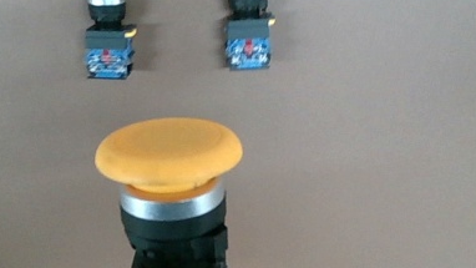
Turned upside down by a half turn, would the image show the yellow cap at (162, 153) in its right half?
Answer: yes
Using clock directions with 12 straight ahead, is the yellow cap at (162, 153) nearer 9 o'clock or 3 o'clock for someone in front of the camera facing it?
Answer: 3 o'clock
